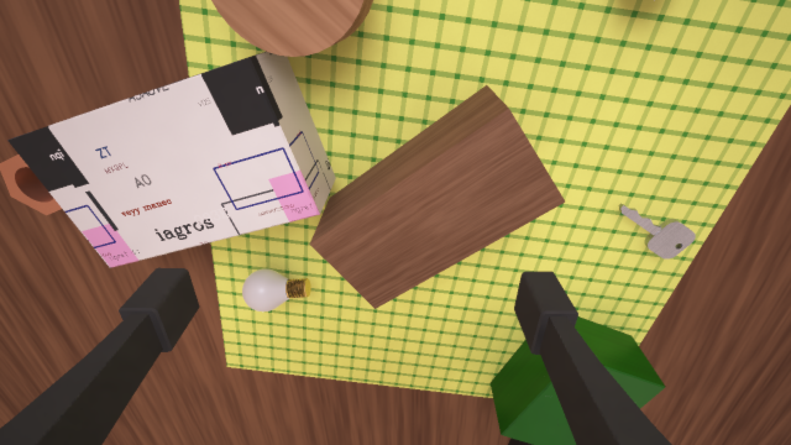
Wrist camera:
The box @ (187,162) is positioned to the gripper's left.
The bulb is positioned to the gripper's left.
The box @ (535,394) is positioned to the gripper's right.
